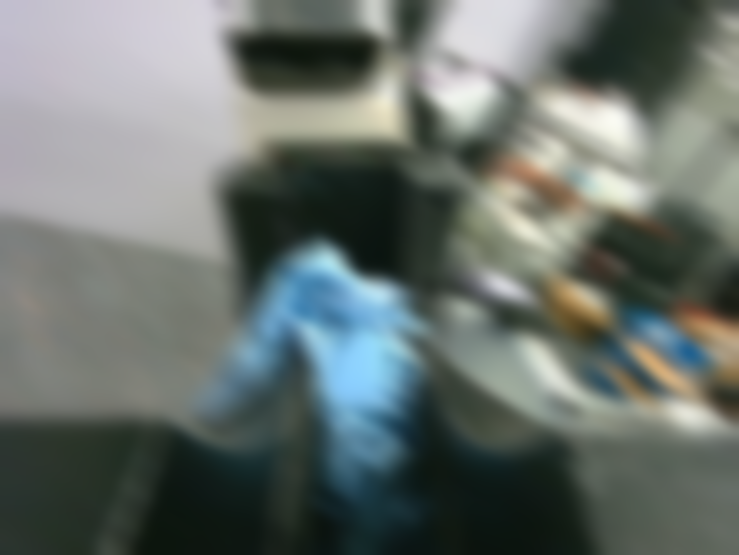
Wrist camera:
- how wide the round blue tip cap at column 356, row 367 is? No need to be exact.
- 16 mm.
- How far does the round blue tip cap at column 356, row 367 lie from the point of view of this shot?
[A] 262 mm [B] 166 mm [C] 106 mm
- C
